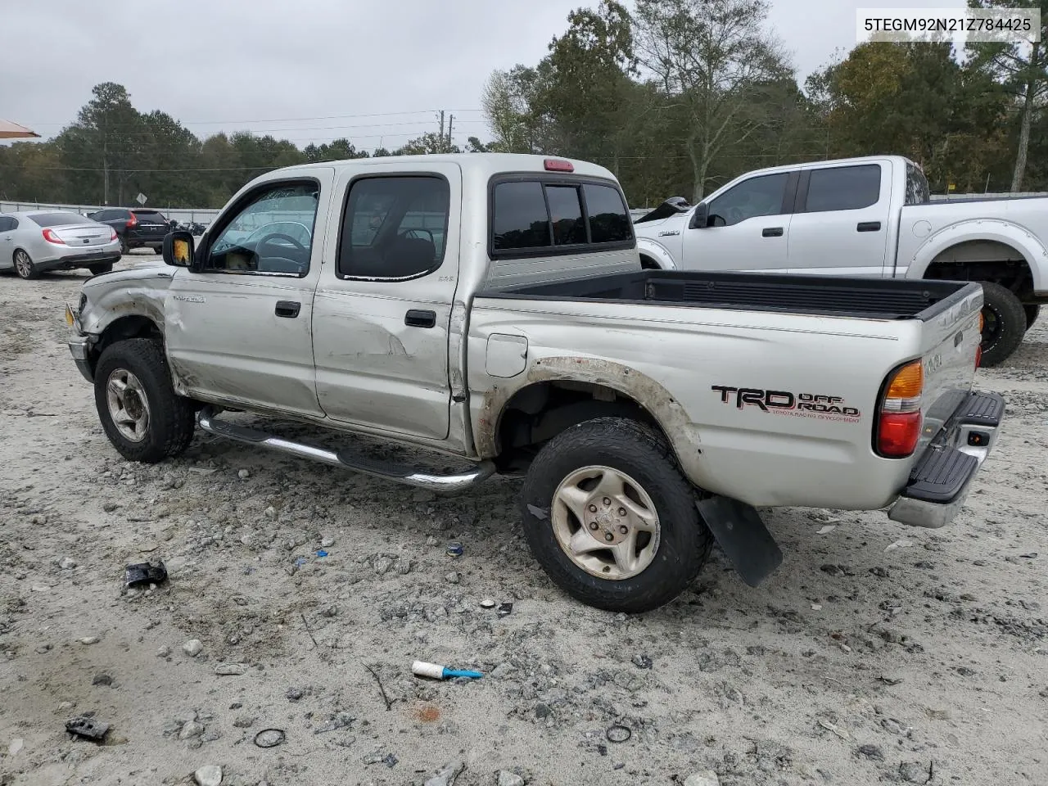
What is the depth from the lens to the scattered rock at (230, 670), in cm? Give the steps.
Edge pixels: (214, 669), (247, 669)
True size across the line of sight ≈ 12.4 cm
Size in the image = 247 - 214 = 33 px
Focal length ≈ 810 px
Distance from the camera = focal length × true size / size in the image = 810 × 12.4 / 33 = 304.4 cm
